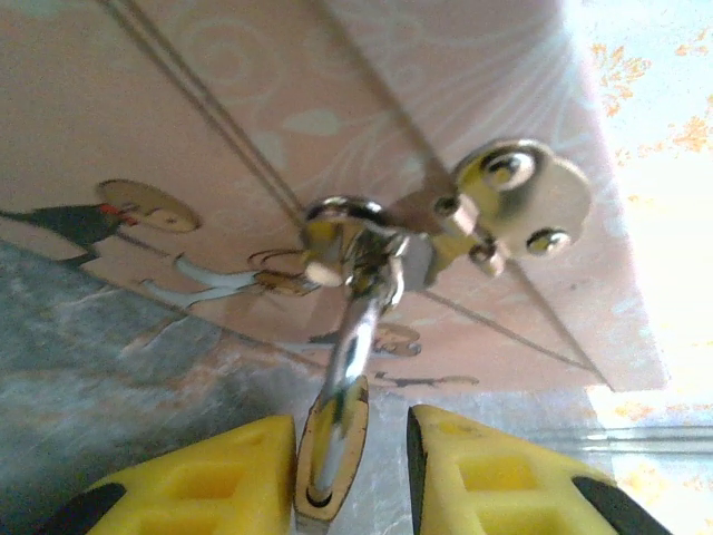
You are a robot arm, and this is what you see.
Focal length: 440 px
<question>Is a right pan the correct fix for the shiny metal clasp at pixel column 518, row 201 being off-centre?</question>
<answer>yes</answer>
<question>Suppose a coordinate system puts the shiny metal clasp at pixel column 518, row 201 at a lower x than the tiny brass-coloured padlock at pixel column 331, row 446. Toward which image side, left or right, does x increase?</question>
<answer>left</answer>
